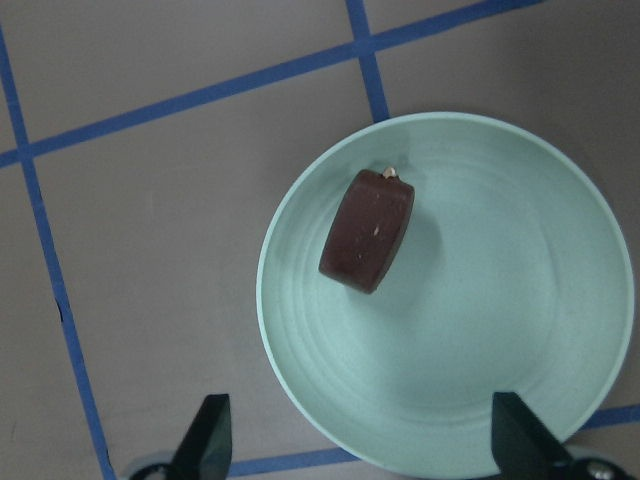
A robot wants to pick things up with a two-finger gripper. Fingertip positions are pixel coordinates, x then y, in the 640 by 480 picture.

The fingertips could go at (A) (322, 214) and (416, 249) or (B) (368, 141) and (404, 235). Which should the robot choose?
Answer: A

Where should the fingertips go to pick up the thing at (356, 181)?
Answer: [[324, 208], [419, 242]]

